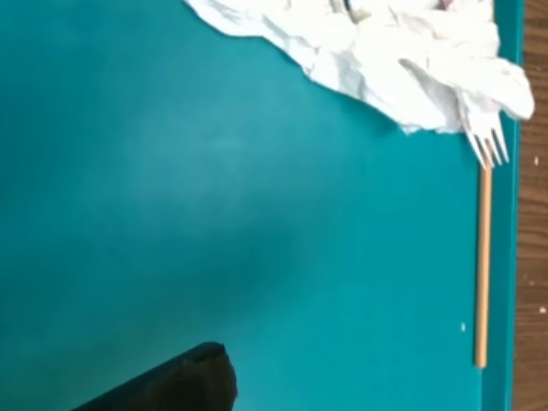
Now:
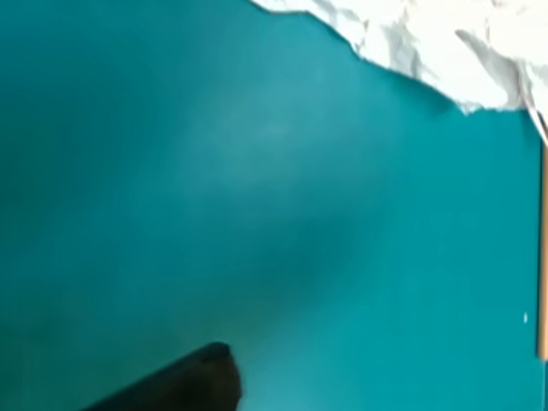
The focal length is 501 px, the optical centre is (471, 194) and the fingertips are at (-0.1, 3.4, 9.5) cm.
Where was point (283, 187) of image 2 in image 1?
[235, 198]
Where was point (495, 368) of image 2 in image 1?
[433, 375]
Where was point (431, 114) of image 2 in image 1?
[376, 134]
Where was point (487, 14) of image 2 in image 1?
[427, 46]
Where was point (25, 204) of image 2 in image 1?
out of view
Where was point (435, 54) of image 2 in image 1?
[379, 79]
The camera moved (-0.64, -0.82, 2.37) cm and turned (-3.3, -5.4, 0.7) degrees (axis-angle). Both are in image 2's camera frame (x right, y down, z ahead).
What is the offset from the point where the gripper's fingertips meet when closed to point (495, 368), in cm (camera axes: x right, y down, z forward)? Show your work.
Match in image 1: (433, 375)
Lens distortion: small
Without the rotation = (433, 375) rotated by (3.3, 5.4, -0.7) degrees = (483, 343)
Parallax in y = 343 − 368 = -25 px
Pixels from centre = 343 − 194 = 149 px
Depth = (focal length × move down − pixels from centre × move ahead) ÷ parallax = (501 × (-0.82) − 149 × 2.37) ÷ (-25) = (-410.82 − 353.13) ÷ (-25) = -763.95 ÷ (-25) = 30.6 cm
Right of the camera = (x − centre x) × depth ÷ focal length = (495 − 471) × 30.6 ÷ 501 = 1.5 cm
Down from the camera = (y − centre y) × depth ÷ focal length = (368 − 194) × 30.6 ÷ 501 = 10.6 cm
From the fingertips = (right, down, depth) − fingertips = (1.5, 10.6, 30.6) − (-0.1, 3.4, 9.5) = (1.6, 7.2, 21.1) cm
Between the fingers? no
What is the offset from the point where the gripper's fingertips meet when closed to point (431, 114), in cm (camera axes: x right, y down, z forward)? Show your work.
Match in image 1: (376, 134)
Lens distortion: small
Without the rotation = (376, 134) rotated by (3.3, 5.4, -0.7) degrees = (423, 106)
Parallax in x = 423 − 431 = -8 px, too small to triangulate
Estimated depth ≈ 25.6 cm
Right of the camera = (x − centre x) × depth ÷ focal length = (431 − 471) × 25.6 ÷ 501 = -2.0 cm
Down from the camera = (y − centre y) × depth ÷ focal length = (114 − 194) × 25.6 ÷ 501 = -4.1 cm
From the fingertips = (right, down, depth) − fingertips = (-2.0, -4.1, 25.6) − (-0.1, 3.4, 9.5) = (-1.9, -7.5, 16.1) cm
Between the fingers? no
